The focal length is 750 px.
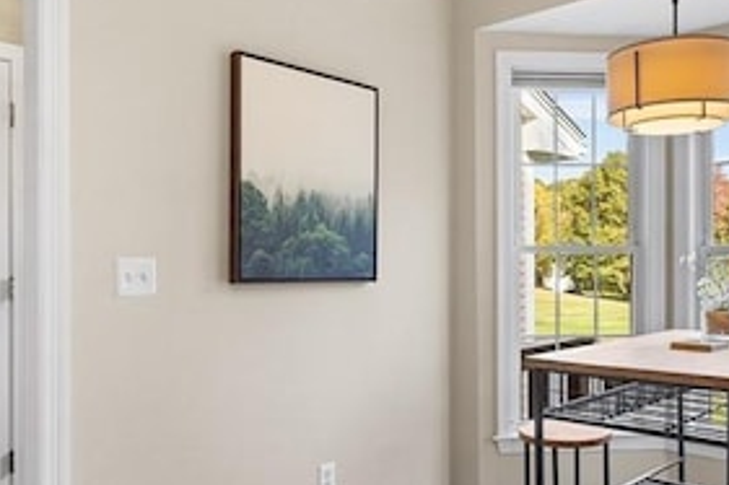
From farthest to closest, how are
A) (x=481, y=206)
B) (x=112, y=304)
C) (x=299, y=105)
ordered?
(x=481, y=206)
(x=299, y=105)
(x=112, y=304)

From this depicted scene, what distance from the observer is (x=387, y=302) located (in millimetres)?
3367

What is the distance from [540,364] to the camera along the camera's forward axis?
2.14 metres

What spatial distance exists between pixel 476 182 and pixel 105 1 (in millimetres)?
1745

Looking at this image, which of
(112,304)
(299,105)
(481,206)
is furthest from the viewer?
(481,206)

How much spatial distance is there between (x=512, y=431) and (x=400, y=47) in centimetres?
186

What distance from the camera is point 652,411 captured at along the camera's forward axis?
2360 mm

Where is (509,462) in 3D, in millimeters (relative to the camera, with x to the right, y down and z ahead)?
(704, 1054, 3490)

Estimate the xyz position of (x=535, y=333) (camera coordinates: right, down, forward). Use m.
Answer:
(0.86, 0.45, 3.63)

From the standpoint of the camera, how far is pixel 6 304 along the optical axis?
3.80m

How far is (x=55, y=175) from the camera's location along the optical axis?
94.9 inches

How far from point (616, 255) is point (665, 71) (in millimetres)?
1805

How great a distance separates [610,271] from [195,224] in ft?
6.48

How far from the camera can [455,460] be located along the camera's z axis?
3.60 meters

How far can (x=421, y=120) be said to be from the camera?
11.6ft

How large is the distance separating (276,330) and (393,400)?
0.73 metres

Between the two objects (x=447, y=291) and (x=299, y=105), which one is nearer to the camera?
(x=299, y=105)

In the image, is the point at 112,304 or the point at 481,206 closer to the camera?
the point at 112,304

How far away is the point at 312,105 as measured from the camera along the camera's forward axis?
10.00 feet

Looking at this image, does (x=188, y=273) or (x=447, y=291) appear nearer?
(x=188, y=273)

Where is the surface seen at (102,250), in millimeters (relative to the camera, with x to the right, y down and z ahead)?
(-799, 30, 2509)

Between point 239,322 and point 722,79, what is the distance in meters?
1.84

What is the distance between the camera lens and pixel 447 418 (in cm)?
362
